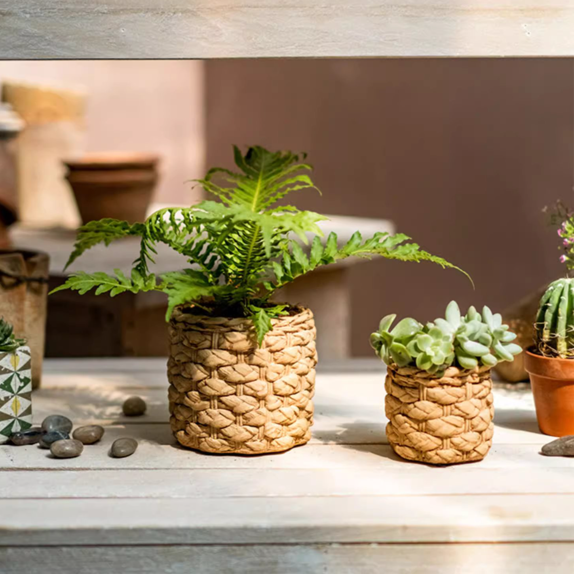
(1) I want to know how far the terracotta pot at column 112, row 185 is from the fern plant at column 235, row 243. (in centimeters) Round it.
Solution: ~93cm.
(2) Range to the terracotta pot at column 112, row 185? (in centimeters) Round it.
Solution: ~211cm.
(3) For this image, determine the depth of the fern frond at column 350, row 248. (in centimeters) Round it.
Solution: ~122cm.
(4) Depth of the large woven planter at column 241, row 382 from the viewer? (in centimeters) Round it.
Solution: ~120cm.
(5) Straight-line distance, the fern frond at column 350, row 248 to the large woven planter at column 241, row 382? (in centimeters) Round it.
Solution: ~17cm.
(6) Find the distance between pixel column 452, row 48 and the camera. (in centimeters) Round it.
Solution: ~125cm.
(7) Please report the distance between the lens and the fern plant at column 235, row 243. (in centimeters) Round it.
Solution: ~122cm.
(8) Given 63cm, is pixel column 230, row 256 nearer the camera than that?
Solution: Nope.
